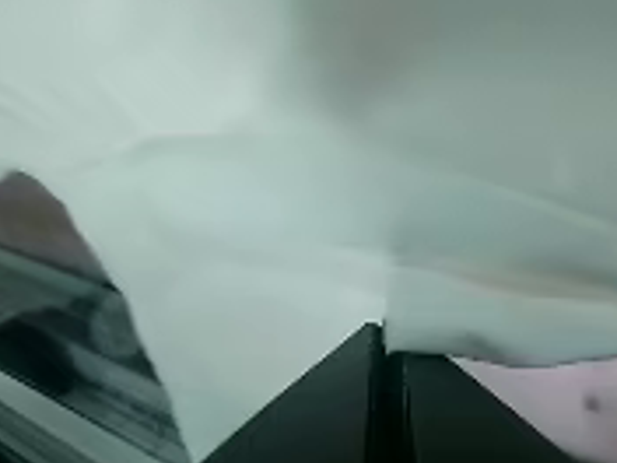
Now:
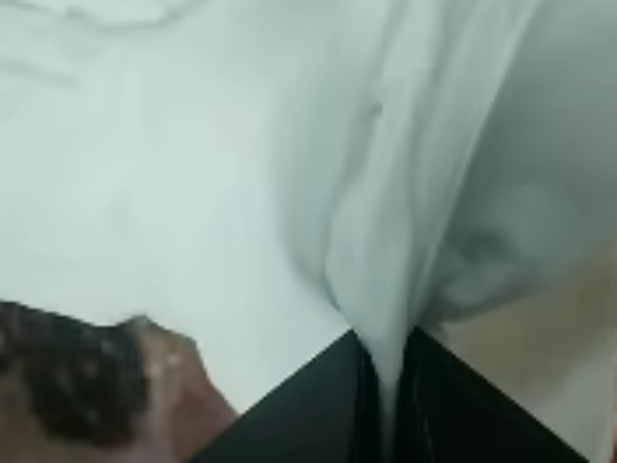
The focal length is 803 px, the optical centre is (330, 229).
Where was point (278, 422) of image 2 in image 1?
on the gripper
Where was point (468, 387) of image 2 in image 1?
on the gripper
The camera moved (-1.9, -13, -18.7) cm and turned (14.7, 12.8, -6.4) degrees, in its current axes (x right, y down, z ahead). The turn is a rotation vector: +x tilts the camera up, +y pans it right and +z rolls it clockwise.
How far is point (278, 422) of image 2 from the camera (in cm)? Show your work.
Match in image 1: it moves with the camera, so can't triangulate
Estimated depth: about 11.6 cm
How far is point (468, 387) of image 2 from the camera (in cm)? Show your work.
Match in image 1: it moves with the camera, so can't triangulate
Estimated depth: about 12.9 cm
